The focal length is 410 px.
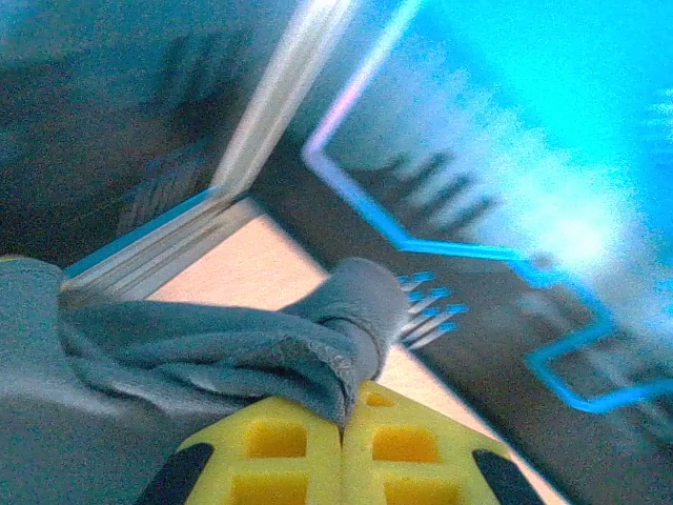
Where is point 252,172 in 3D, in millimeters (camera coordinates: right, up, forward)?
(-139, 133, 683)

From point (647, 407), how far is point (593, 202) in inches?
13.08

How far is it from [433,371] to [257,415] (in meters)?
0.703

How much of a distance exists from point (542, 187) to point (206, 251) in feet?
1.524

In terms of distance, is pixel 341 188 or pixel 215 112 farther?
pixel 341 188

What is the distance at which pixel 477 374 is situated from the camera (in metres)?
0.692

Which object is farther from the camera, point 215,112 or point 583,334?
point 583,334

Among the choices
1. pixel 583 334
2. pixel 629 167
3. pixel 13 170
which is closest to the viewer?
pixel 13 170

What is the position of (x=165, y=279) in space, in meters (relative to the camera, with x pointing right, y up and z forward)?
(-0.229, -0.037, 0.546)

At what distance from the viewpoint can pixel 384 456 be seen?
72 millimetres

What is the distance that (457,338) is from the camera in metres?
0.675

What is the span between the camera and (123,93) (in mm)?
347

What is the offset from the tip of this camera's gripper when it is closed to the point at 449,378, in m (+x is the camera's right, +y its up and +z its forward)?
(0.200, -0.191, 0.634)

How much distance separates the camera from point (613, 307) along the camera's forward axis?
0.536m

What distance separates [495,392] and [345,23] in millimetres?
616

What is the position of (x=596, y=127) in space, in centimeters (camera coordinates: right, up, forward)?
(28.7, 13.7, 44.6)

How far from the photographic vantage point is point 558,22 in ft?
1.361

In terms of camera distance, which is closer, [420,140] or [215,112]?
[215,112]

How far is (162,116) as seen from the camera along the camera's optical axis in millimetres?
419

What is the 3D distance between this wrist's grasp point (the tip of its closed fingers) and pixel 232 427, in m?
0.032

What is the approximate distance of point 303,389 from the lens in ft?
0.258

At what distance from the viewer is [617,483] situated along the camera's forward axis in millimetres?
674

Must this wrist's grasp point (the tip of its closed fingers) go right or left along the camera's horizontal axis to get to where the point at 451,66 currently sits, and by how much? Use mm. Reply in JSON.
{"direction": "right", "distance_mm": 134}

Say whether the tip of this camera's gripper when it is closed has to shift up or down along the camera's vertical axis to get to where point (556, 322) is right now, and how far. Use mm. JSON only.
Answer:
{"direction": "down", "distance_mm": 67}

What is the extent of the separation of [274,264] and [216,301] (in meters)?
0.124

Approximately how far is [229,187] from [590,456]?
75.2cm

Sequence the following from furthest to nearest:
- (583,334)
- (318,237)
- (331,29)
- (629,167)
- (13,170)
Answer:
(318,237)
(583,334)
(331,29)
(629,167)
(13,170)
